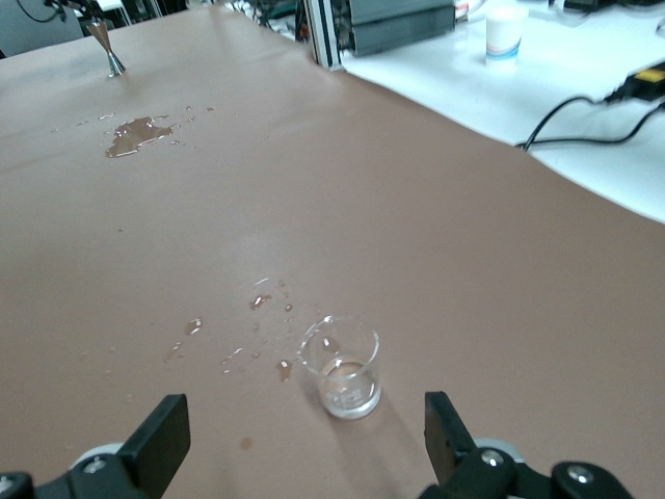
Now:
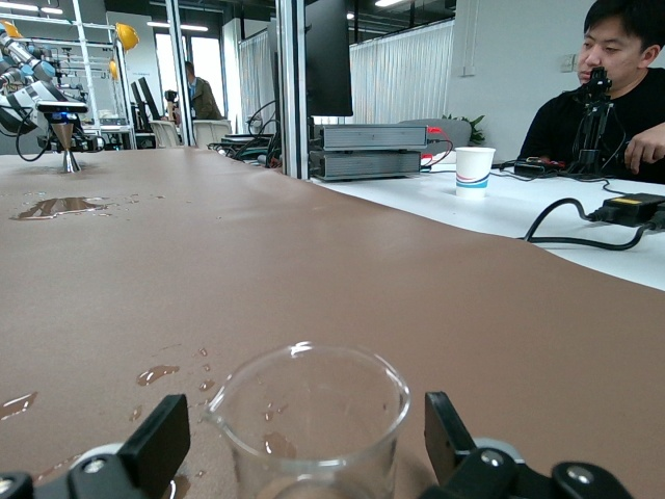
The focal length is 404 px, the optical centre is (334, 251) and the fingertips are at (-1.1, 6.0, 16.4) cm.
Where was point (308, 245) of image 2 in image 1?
[343, 169]
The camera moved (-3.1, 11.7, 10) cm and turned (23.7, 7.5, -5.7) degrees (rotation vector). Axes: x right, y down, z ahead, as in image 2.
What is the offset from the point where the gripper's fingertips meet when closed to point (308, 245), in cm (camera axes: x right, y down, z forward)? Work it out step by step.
Match in image 1: (343, 169)
Lens distortion: small
Without the rotation = (343, 169) rotated by (-23.7, -7.5, 5.7) degrees = (289, 337)
Disparity in y = 337 - 245 = 92 px
Pixels from centre = 337 - 251 = 86 px
Depth = (focal length * move down - pixels from centre * move ahead) / disparity = (404 * 11.7 - 86 * 10) / 92 = (4726.8 - 860) / 92 = 3866.8 / 92 = 42.0 cm
Right of the camera = (x - centre x) * depth / focal length = (308 - 334) * 42.0 / 404 = -2.7 cm
Down from the camera = (y - centre y) * depth / focal length = (245 - 251) * 42.0 / 404 = -0.6 cm
From the fingertips = (right, down, depth) - fingertips = (-2.7, -0.6, 42.0) - (-1.1, 6.0, 16.4) = (-1.6, -6.6, 25.6) cm
Between the fingers? no
